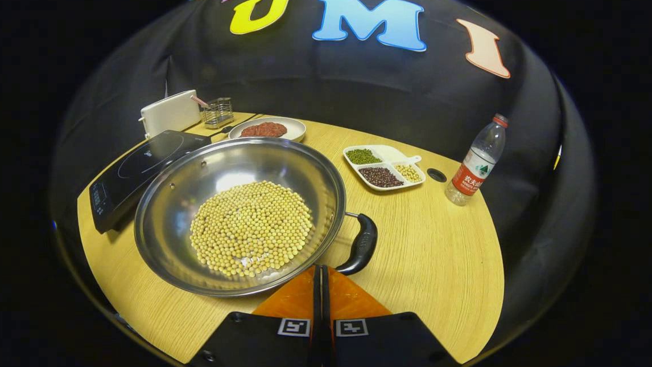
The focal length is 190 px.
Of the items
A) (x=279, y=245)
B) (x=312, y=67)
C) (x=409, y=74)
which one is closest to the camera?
(x=279, y=245)

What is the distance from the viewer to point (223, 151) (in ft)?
0.901

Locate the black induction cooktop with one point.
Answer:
[133,171]

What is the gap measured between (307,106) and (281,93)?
12.4cm

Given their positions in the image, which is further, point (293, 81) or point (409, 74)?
point (293, 81)

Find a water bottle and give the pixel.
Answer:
(478, 165)

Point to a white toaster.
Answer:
(170, 113)

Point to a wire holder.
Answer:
(218,113)

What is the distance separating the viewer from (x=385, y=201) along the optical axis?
31.6 centimetres

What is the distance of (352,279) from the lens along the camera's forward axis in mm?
192

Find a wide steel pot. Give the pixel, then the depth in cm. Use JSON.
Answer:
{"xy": [184, 182], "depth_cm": 23.2}

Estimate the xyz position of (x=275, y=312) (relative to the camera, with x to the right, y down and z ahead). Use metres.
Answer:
(-0.028, 0.079, 0.074)

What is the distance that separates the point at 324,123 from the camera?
2.078 ft

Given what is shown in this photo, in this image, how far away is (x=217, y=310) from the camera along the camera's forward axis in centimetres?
13.4

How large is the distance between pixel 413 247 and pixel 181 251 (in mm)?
327

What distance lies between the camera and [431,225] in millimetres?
271

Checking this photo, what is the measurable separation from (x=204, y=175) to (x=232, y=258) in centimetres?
16.9

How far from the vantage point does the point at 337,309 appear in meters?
0.080

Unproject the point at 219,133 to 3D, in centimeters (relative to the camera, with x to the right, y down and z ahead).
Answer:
(-30.3, -16.9, 44.4)

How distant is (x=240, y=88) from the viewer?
63.6cm

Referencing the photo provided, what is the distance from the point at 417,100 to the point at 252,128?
50.5 centimetres

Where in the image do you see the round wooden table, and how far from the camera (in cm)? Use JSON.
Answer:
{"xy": [441, 268], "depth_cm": 20.2}
